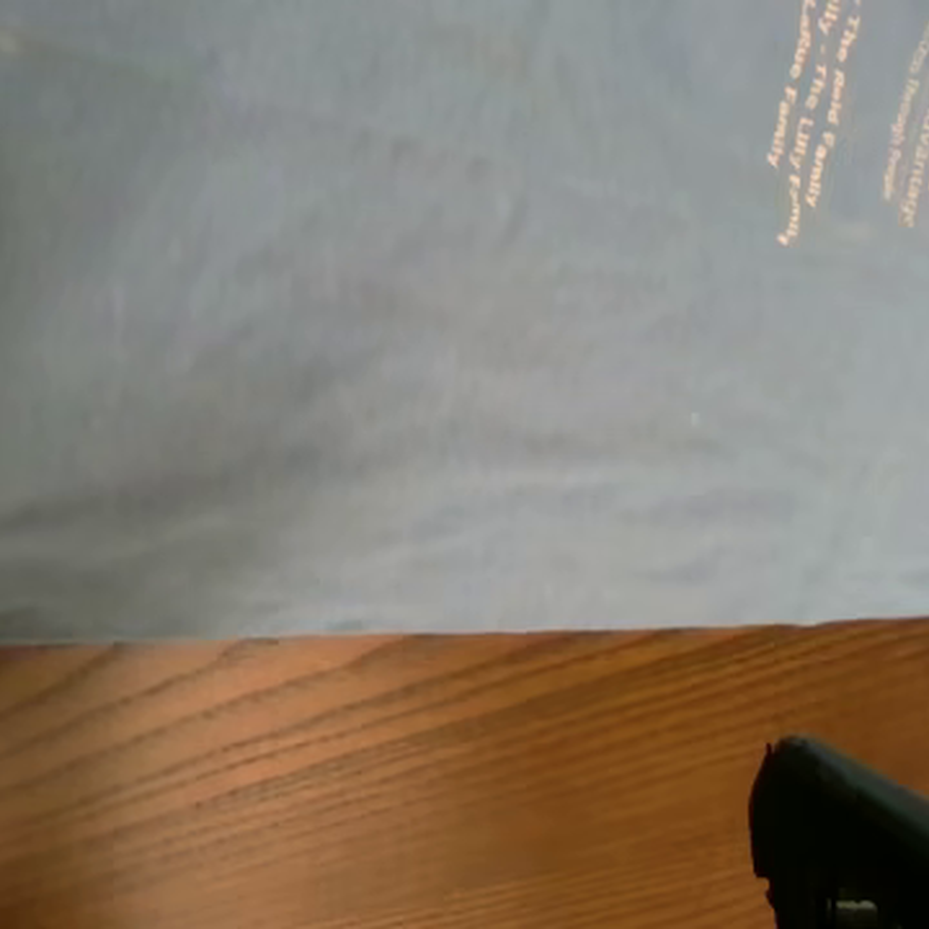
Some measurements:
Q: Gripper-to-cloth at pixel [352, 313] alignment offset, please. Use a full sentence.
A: You point straight at the cloth after moving 0.3 cm to the left and 1.0 cm up.
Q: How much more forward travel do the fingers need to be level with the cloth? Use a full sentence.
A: Projected onto the approach axis, the distance from the fingertips to the cloth comes to 14.9 cm.
